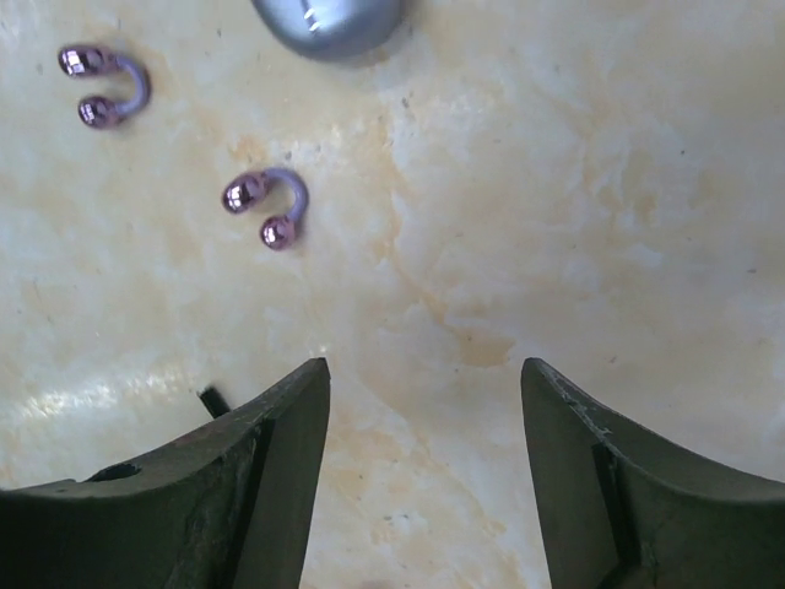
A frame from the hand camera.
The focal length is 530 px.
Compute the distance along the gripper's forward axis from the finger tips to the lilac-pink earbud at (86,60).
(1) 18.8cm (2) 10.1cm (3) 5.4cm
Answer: (2)
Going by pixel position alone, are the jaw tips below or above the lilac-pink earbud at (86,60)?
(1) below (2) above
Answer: (1)
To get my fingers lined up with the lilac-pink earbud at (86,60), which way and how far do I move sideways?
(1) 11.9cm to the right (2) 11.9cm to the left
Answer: (2)
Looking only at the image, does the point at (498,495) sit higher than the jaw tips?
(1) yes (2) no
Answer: (2)
